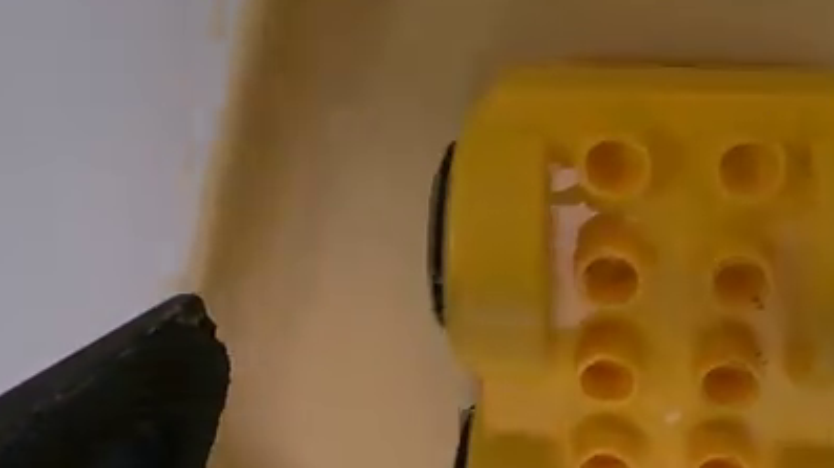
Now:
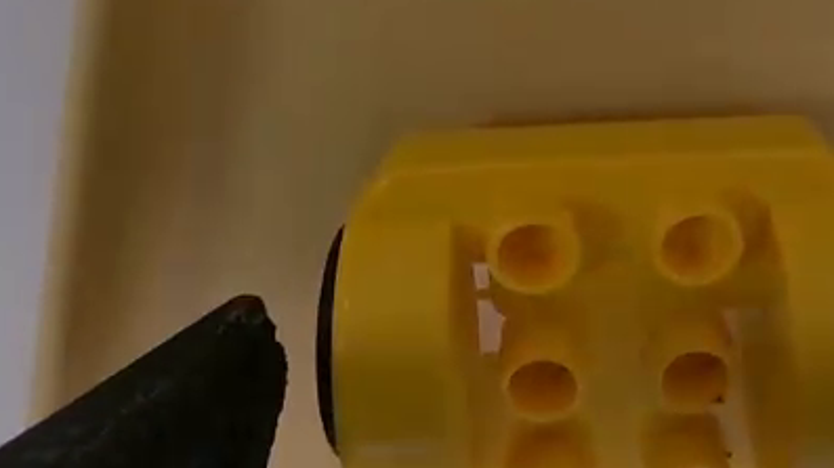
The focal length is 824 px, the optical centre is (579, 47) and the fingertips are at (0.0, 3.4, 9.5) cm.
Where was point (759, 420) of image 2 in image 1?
[790, 326]
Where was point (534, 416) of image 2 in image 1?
[602, 303]
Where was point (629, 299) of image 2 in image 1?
[688, 210]
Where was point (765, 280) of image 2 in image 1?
[803, 204]
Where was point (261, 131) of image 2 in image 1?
[394, 55]
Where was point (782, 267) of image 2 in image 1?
[817, 194]
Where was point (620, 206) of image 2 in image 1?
[686, 132]
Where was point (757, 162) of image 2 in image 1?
[801, 104]
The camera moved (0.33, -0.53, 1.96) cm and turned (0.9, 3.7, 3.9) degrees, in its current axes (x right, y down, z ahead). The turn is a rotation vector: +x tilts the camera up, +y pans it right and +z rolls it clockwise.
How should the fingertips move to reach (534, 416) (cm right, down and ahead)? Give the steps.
In image 1: (602, 303)
Lens distortion: small
With the camera's turn undone = (602, 303) rotated by (-0.9, -3.7, -3.9) degrees = (567, 317)
Shift in y = 317 − 416 = -99 px
Pixels from centre = 317 − 47 = 270 px
Depth = (focal length × move down − pixels from centre × move ahead) / shift = (824 × (-0.53) − 270 × 1.96) / (-99) = (-436.72 − 529.2) / (-99) = -965.92 / (-99) = 9.8 cm
Right of the camera = (x − centre x) × depth / focal length = (534 − 579) × 9.8 / 824 = -0.5 cm
Down from the camera = (y − centre y) × depth / focal length = (416 − 47) × 9.8 / 824 = 4.4 cm
From the fingertips = (right, down, depth) − fingertips = (-0.5, 4.4, 9.8) − (0.0, 3.4, 9.5) = (-0.5, 1.0, 0.3) cm
Would the fingertips close on that exact spot? yes
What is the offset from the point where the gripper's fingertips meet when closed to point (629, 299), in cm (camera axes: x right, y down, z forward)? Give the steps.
In image 1: (688, 210)
Lens distortion: small
With the camera's turn undone = (688, 210) rotated by (-0.9, -3.7, -3.9) degrees = (646, 216)
Shift in y = 216 − 299 = -83 px
Pixels from centre = 216 − 47 = 169 px
Depth = (focal length × move down − pixels from centre × move ahead) / shift = (824 × (-0.53) − 169 × 1.96) / (-83) = (-436.72 − 331.24) / (-83) = -767.96 / (-83) = 9.3 cm
Right of the camera = (x − centre x) × depth / focal length = (629 − 579) × 9.3 / 824 = 0.6 cm
Down from the camera = (y − centre y) × depth / focal length = (299 − 47) × 9.3 / 824 = 2.8 cm
From the fingertips = (right, down, depth) − fingertips = (0.6, 2.8, 9.3) − (0.0, 3.4, 9.5) = (0.6, -0.6, -0.2) cm
Would the fingertips close on that exact spot? yes
